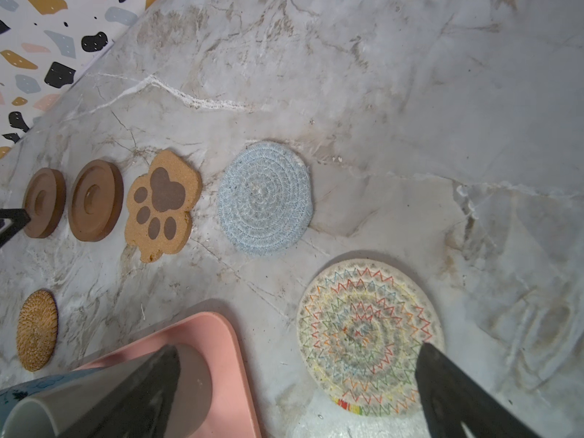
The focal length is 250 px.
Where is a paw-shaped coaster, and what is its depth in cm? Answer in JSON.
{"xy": [165, 192], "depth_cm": 28.9}
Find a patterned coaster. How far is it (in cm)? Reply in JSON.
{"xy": [367, 315], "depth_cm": 18.7}
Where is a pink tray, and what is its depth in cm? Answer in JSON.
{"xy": [204, 330], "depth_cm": 24.3}
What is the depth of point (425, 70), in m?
0.197
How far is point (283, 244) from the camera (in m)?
0.227
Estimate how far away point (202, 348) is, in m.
0.244
